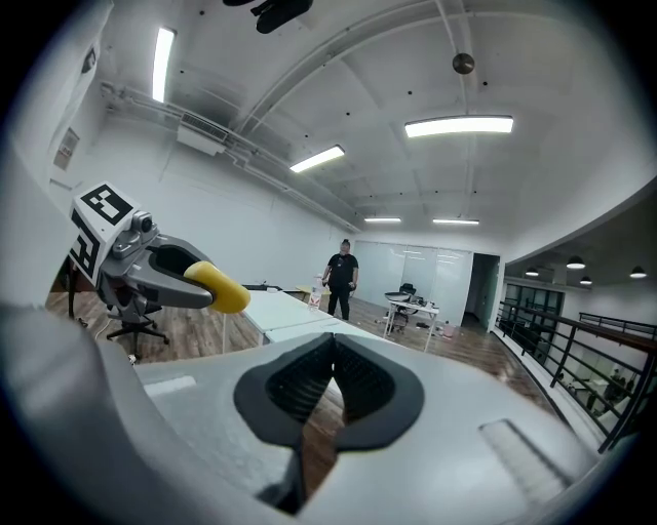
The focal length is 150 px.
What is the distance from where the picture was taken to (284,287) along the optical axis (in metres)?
4.35

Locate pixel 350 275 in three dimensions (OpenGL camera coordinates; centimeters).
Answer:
(32.6, -27.2, -296.2)

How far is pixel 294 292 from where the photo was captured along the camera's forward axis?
15.071ft

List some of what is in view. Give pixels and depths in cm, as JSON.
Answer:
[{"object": "person", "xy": [342, 279], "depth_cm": 293.2}, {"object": "soap", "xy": [218, 287], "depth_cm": 15.6}]

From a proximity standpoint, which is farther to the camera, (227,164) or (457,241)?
(457,241)

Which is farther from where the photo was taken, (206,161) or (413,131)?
(206,161)

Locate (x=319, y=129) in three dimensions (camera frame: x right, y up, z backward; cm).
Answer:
(-26.9, 254.1, -245.8)

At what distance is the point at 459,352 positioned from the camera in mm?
2115

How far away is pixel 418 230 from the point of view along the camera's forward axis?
4.93 m

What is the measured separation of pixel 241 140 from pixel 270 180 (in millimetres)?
1078

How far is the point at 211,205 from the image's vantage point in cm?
271.2

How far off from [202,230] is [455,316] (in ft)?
22.85

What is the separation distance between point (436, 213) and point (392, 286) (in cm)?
294.6

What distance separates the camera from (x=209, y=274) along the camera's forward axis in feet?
0.49

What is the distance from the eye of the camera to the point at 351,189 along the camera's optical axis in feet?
15.67

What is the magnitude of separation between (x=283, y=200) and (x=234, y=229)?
1.55m

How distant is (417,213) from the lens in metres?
4.96

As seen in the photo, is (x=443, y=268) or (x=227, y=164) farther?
(x=443, y=268)
